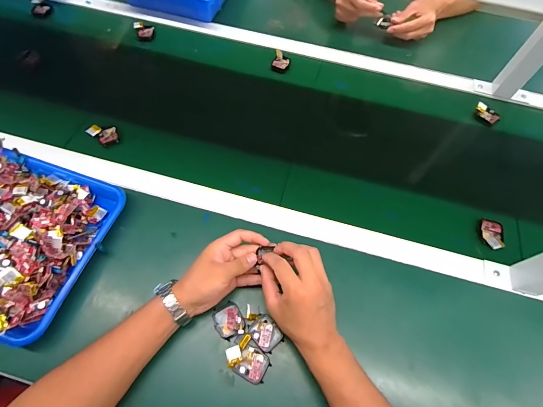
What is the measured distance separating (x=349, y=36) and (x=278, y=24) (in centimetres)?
17.9

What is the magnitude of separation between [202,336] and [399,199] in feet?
1.334

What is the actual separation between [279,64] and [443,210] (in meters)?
0.444

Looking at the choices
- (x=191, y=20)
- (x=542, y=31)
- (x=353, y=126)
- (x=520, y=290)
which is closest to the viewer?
(x=520, y=290)

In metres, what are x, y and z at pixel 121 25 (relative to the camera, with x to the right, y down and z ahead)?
(-0.474, -0.562, 0.991)

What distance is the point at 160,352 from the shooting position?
0.414 m

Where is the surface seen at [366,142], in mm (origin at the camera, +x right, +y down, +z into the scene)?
(334, -217, 1112)

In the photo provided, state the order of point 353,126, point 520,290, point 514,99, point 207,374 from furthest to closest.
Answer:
point 353,126 > point 514,99 > point 520,290 > point 207,374

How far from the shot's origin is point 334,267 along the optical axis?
50.6 centimetres

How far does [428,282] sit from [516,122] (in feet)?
1.512

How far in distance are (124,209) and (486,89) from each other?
76.6 centimetres

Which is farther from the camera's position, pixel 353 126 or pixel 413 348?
pixel 353 126

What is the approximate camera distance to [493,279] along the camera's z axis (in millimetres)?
485

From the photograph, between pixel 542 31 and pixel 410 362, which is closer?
pixel 410 362

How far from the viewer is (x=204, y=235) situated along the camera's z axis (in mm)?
517

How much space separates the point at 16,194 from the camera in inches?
18.65

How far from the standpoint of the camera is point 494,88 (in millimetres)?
670

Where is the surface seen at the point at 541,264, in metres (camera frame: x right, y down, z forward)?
(0.376, 0.085, 0.439)

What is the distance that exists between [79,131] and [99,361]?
0.401m

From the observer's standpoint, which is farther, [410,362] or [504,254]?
[504,254]

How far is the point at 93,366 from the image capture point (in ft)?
1.202

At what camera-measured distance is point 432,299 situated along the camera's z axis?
47.8cm

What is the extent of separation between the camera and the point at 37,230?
44.3cm
